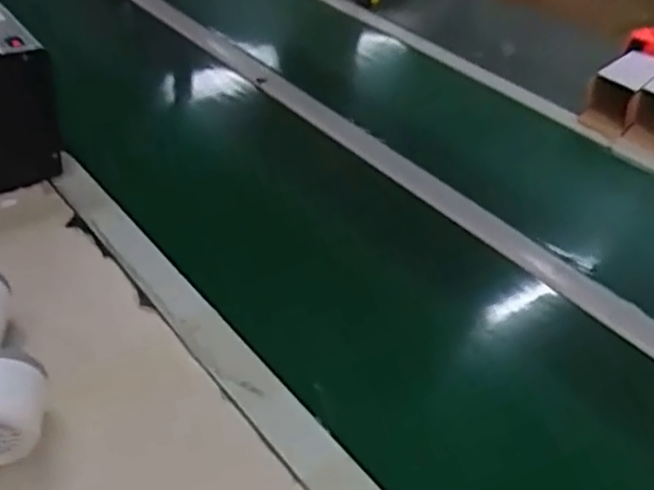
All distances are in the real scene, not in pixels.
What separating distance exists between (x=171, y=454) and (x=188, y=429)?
0.02m

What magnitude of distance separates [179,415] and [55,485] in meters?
0.09

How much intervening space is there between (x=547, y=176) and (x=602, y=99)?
0.17 m

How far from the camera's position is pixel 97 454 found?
1.539 ft

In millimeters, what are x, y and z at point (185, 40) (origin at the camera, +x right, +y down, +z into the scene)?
(-239, -344, 1132)

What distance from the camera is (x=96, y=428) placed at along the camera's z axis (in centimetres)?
48.3

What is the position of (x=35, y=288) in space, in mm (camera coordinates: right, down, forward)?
(-242, 36, 563)

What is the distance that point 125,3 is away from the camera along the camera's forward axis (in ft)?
3.84

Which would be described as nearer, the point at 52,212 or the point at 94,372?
the point at 94,372

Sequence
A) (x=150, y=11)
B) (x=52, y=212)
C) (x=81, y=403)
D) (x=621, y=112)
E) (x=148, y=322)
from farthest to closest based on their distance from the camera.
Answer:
(x=150, y=11)
(x=621, y=112)
(x=52, y=212)
(x=148, y=322)
(x=81, y=403)

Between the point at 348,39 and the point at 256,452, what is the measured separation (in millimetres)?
1322

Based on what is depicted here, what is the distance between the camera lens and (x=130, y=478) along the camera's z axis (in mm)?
461

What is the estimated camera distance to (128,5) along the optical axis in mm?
1178

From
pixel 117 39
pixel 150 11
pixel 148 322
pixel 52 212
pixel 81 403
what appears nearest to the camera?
pixel 81 403

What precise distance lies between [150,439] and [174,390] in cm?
4.3

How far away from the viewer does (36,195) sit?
647 mm

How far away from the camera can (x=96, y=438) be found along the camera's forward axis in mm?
477

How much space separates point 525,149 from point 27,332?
2.652 ft

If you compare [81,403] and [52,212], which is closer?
[81,403]

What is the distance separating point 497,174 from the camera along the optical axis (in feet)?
3.79

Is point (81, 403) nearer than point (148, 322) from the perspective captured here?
Yes

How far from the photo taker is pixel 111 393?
0.51m

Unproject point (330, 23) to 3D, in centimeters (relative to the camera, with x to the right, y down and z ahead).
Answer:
(0.6, -50.8, 155.6)
